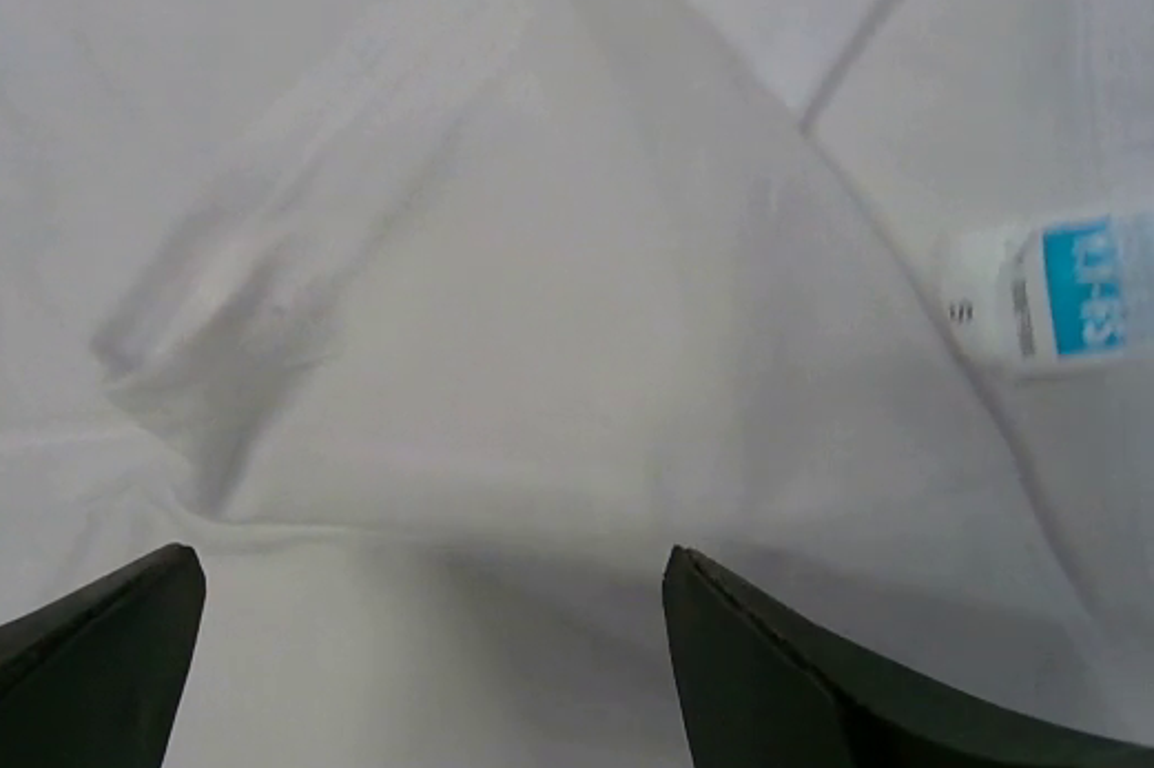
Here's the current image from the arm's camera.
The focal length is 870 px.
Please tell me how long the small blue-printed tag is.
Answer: 2.1 cm
